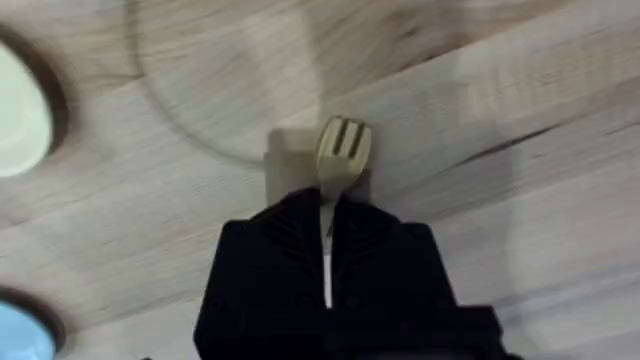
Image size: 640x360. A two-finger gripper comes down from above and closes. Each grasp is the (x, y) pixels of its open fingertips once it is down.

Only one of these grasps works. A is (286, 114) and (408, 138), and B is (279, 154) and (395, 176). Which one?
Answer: B

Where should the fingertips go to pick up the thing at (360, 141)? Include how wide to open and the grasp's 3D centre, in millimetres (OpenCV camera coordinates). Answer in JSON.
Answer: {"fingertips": [[298, 159], [386, 164]], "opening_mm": 47, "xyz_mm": [10, -7, 195]}

